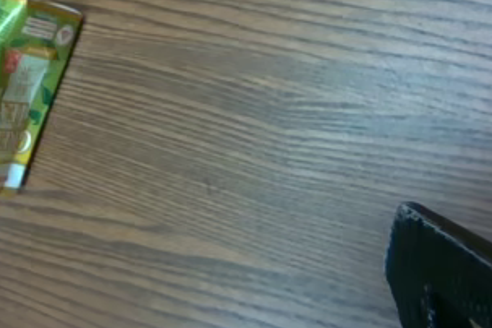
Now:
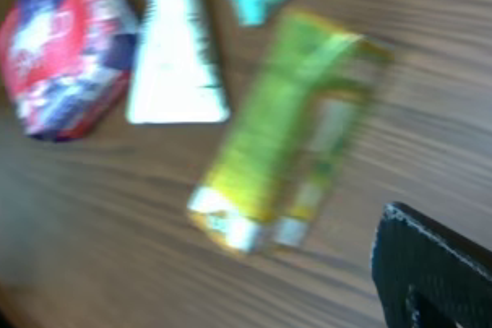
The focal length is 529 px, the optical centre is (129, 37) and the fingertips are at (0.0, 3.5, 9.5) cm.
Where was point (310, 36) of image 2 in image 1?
[0, 3]
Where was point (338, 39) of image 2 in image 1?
[15, 3]
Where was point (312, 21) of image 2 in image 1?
out of view
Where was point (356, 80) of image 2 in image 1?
[42, 37]
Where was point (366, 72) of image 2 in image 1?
[50, 30]
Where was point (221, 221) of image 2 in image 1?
out of view
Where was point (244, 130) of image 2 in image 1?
out of view
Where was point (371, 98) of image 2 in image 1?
[69, 54]
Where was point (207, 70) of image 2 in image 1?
out of view
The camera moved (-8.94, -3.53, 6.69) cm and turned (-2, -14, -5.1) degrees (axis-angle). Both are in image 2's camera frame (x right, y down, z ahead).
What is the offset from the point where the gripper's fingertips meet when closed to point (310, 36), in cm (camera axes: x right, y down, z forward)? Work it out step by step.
Match in image 1: (0, 3)
Lens distortion: small
Corrected for the turn = (0, 3) rotated by (2, 14, 5.1) degrees = (136, -20)
Parallax in x = 136 − 310 = -174 px
Pixels from centre = 136 − 129 = 7 px
Depth = (focal length × move right − pixels from centre × move ahead) ÷ parallax = (529 × (-8.94) − 7 × 6.69) ÷ (-174) = (-4729.26 − 46.83) ÷ (-174) = -4776.09 ÷ (-174) = 27.4 cm
Right of the camera = (x − centre x) × depth ÷ focal length = (310 − 129) × 27.4 ÷ 529 = 9.4 cm
Down from the camera = (y − centre y) × depth ÷ focal length = (36 − 37) × 27.4 ÷ 529 = -0.1 cm
Offset = (right, down, depth) − fingertips = (9.4, -0.1, 27.4) − (0.0, 3.5, 9.5) = (9.4, -3.6, 17.9) cm
Would closing now pinch that exact spot? no
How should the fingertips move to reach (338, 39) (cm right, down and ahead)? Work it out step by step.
Match in image 1: (15, 3)
Lens distortion: small
Corrected for the turn = (15, 3) rotated by (2, 14, 5.1) degrees = (150, -19)
Parallax in x = 150 − 338 = -188 px
Pixels from centre = 150 − 129 = 21 px
Depth = (focal length × move right − pixels from centre × move ahead) ÷ parallax = (529 × (-8.94) − 21 × 6.69) ÷ (-188) = (-4729.26 − 140.49) ÷ (-188) = -4869.75 ÷ (-188) = 25.9 cm
Right of the camera = (x − centre x) × depth ÷ focal length = (338 − 129) × 25.9 ÷ 529 = 10.2 cm
Down from the camera = (y − centre y) × depth ÷ focal length = (39 − 37) × 25.9 ÷ 529 = 0.1 cm
Offset = (right, down, depth) − fingertips = (10.2, 0.1, 25.9) − (0.0, 3.5, 9.5) = (10.2, -3.4, 16.4) cm
Would closing now pinch that exact spot? no
